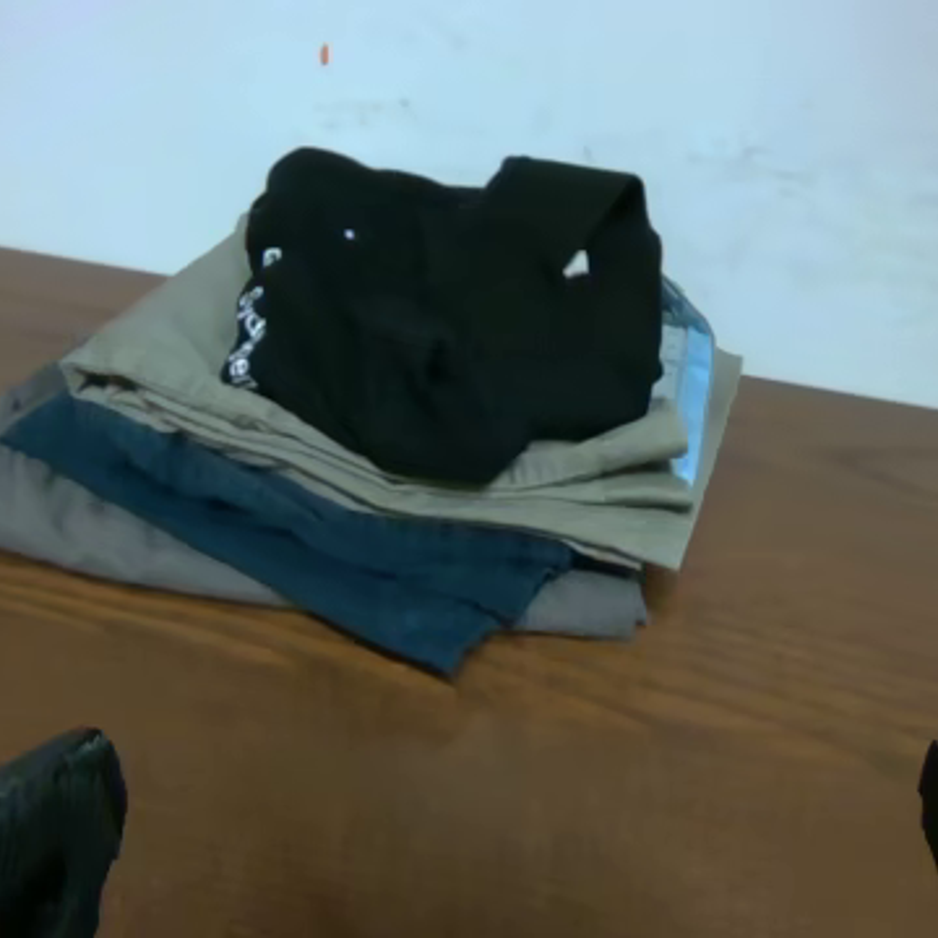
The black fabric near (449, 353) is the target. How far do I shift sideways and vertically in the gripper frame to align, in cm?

left by 3.1 centimetres, down by 3.6 centimetres

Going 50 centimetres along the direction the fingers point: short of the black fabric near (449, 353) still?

no

